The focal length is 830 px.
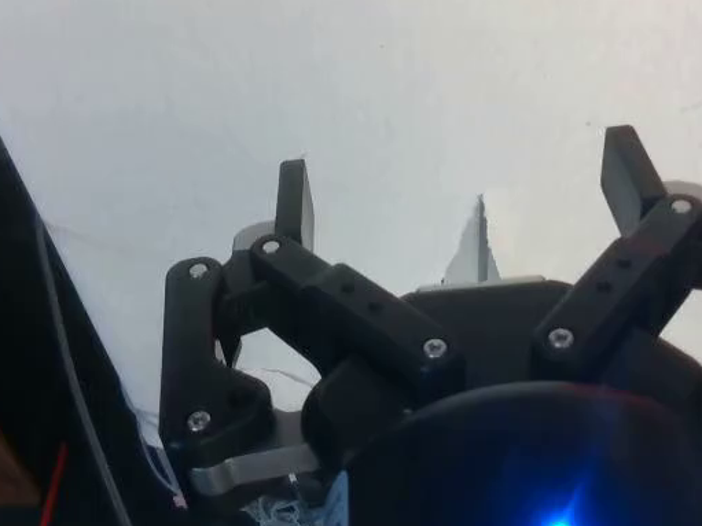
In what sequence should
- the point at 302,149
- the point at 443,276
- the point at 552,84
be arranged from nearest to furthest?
the point at 552,84 < the point at 302,149 < the point at 443,276

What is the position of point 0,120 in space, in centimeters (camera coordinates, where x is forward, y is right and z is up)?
(63.9, -26.7, 10.9)

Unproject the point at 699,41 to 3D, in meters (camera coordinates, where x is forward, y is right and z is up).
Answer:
(0.590, 0.241, 0.153)

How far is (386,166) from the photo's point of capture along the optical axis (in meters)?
0.670

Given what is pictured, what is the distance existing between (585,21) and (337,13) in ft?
0.557

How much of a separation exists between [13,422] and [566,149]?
0.898 m

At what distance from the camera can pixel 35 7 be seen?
57.2cm

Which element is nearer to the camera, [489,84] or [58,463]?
[489,84]

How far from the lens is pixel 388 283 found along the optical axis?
0.766 metres

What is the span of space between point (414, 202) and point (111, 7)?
278mm

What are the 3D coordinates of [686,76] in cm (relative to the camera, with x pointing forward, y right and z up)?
(61.0, 24.0, 13.4)

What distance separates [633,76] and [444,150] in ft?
0.478

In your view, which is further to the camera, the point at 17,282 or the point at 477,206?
the point at 17,282

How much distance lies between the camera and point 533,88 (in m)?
0.617

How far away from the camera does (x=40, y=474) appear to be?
117.0 cm

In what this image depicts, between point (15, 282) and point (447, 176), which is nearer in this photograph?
point (447, 176)

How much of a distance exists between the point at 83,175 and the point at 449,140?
296 mm

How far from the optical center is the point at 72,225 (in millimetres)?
720

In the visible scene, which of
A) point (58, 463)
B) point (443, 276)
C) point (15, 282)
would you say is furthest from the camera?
point (15, 282)

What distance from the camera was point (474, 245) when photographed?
2.389 ft

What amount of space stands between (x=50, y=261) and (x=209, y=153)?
235 mm

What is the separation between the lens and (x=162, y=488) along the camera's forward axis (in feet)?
3.815

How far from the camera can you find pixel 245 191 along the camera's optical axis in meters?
0.689
